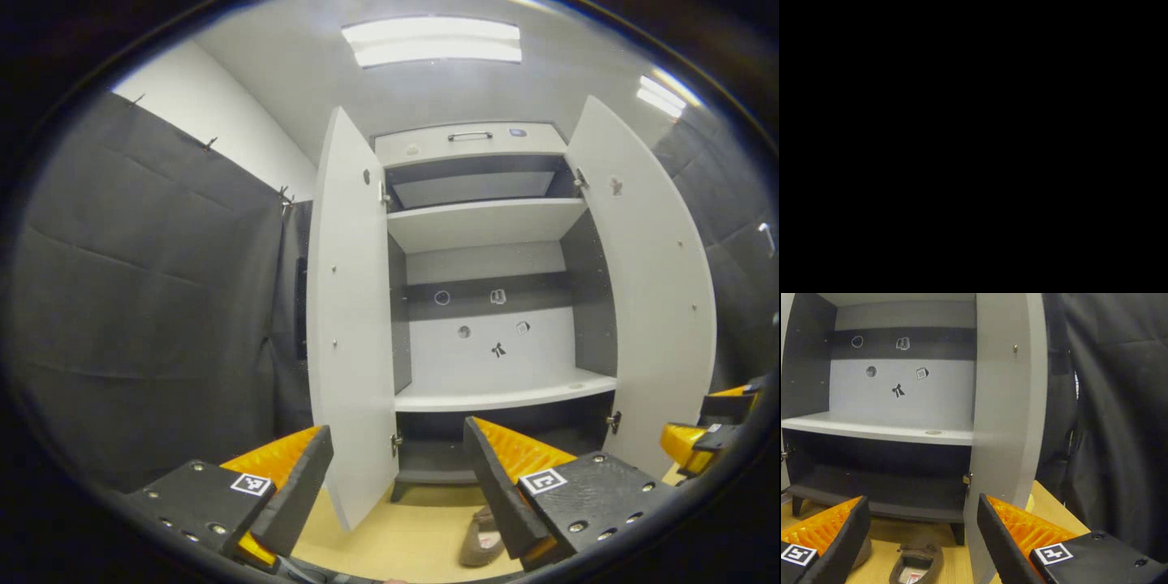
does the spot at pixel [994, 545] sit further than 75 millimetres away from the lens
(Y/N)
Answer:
Y
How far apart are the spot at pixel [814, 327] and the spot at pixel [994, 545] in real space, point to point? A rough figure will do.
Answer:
713 millimetres
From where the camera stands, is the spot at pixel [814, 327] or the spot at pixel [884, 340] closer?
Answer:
the spot at pixel [814, 327]
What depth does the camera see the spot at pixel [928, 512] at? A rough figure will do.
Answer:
469 millimetres
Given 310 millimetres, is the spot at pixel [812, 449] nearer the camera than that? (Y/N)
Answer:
N
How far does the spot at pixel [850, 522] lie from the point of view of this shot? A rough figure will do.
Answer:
101 millimetres
